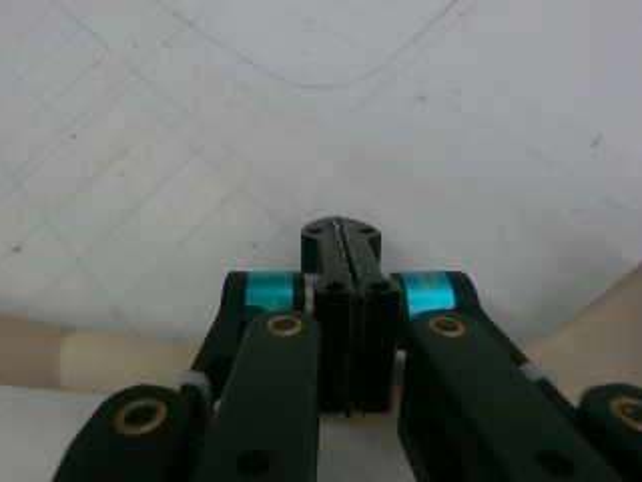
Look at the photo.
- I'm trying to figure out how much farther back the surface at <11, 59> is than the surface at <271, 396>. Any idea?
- 3.9 inches
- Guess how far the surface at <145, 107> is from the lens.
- 5.4 inches
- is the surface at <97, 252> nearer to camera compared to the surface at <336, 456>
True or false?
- False
